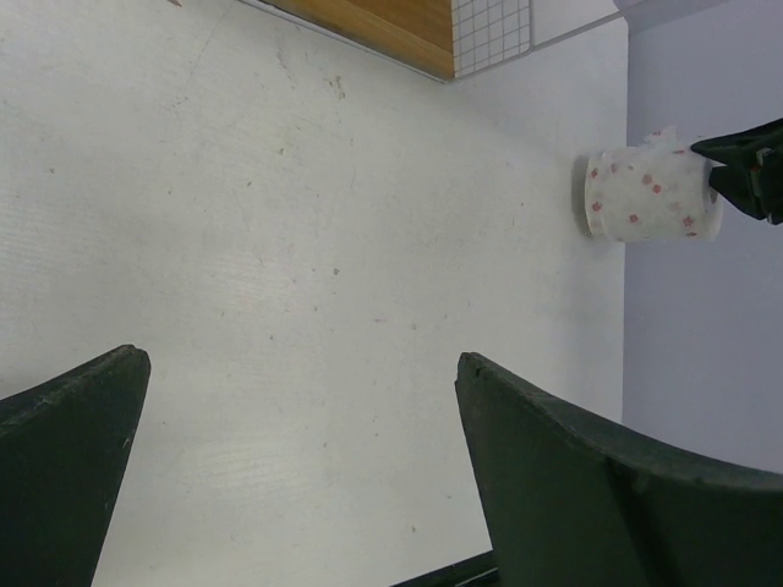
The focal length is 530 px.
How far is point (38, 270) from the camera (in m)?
0.233
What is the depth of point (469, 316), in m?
0.468
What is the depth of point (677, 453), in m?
0.078
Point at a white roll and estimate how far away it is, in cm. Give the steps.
Pixel: (650, 196)
Edges: (651, 136), (654, 238)
Size in the image = √((654 - 651)² + (238 - 136)²) = 102 px
Real size ≈ 11.5 cm
Depth = focal length × real size / size in the image = 530 × 11.5 / 102 = 59.8 cm
